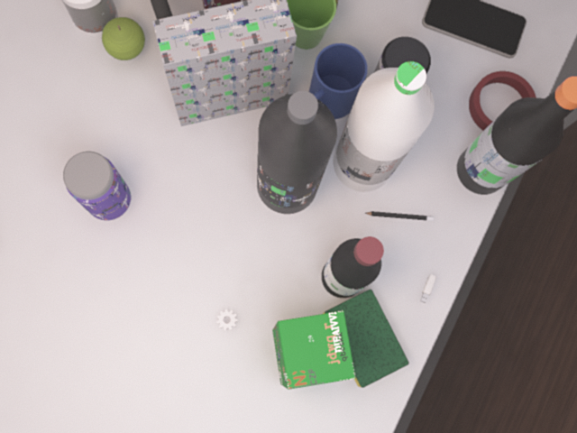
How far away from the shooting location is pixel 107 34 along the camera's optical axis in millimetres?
974

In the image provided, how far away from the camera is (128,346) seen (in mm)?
936

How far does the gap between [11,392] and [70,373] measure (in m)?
0.080

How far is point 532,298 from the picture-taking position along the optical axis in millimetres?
1267

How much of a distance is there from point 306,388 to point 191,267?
0.748ft

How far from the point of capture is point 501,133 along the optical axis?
83.4 cm

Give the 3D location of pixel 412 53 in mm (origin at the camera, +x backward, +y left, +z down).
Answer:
(-916, -164, -215)

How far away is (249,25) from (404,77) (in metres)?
0.215

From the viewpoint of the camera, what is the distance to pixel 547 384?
101.8cm

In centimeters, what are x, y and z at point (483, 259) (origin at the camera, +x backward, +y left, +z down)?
(-174.7, -49.2, 10.8)

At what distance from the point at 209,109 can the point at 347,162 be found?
211 mm

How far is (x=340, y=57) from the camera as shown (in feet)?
3.185

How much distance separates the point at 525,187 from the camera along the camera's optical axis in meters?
1.720

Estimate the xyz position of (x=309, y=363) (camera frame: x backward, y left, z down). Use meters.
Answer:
(-0.745, -0.023, 0.159)

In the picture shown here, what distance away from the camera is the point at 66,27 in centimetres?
102.8

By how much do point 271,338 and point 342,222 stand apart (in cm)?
19.2

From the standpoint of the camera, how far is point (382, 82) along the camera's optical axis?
745mm
